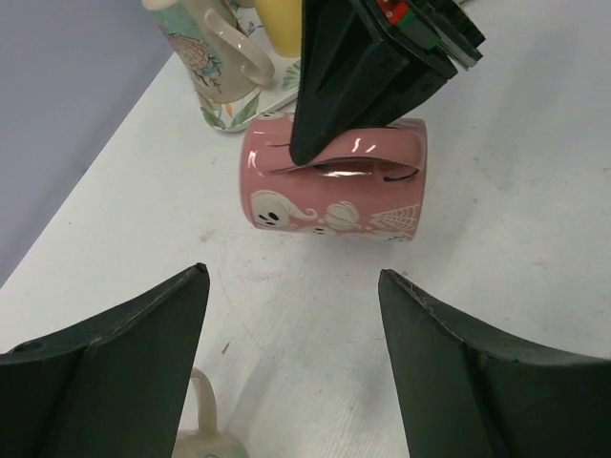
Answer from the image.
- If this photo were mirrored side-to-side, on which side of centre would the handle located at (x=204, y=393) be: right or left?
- right
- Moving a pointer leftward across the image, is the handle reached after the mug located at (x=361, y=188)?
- yes
